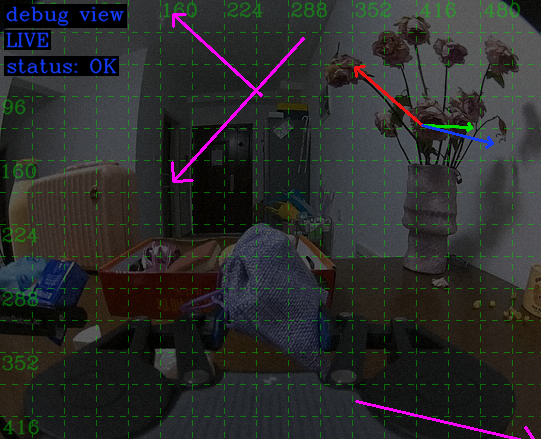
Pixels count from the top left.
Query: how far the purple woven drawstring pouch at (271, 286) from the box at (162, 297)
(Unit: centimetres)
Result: about 25.2 centimeters
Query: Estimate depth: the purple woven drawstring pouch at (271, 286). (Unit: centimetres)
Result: about 10.6 centimeters
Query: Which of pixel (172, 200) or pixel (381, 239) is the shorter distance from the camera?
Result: pixel (381, 239)
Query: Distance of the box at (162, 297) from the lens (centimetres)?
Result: about 30.6 centimeters
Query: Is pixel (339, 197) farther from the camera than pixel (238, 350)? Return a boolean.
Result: true
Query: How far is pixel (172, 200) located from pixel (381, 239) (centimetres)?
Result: about 351.3 centimeters
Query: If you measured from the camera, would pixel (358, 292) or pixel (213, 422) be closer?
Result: pixel (213, 422)
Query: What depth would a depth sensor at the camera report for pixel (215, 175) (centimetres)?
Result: about 463.1 centimeters
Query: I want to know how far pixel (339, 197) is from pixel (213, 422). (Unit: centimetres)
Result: about 195.3 centimeters
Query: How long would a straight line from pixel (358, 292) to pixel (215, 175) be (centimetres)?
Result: about 460.9 centimeters
